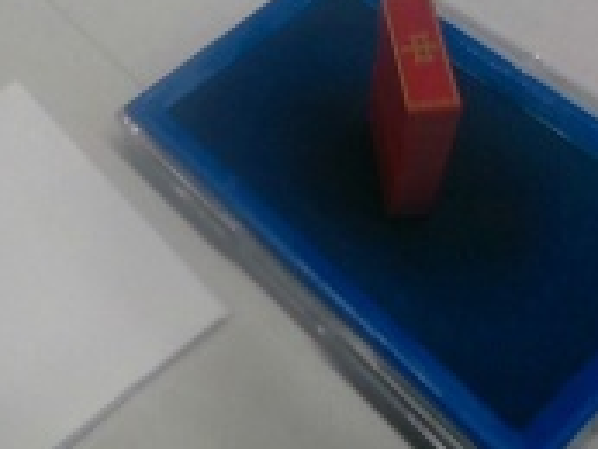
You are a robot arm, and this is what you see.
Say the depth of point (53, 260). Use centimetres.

19.6 centimetres

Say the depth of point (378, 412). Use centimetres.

17.7 centimetres

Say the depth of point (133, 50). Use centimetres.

23.2 centimetres

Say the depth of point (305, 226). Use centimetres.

18.4 centimetres

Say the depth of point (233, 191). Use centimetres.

18.8 centimetres

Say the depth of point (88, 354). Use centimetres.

18.3 centimetres

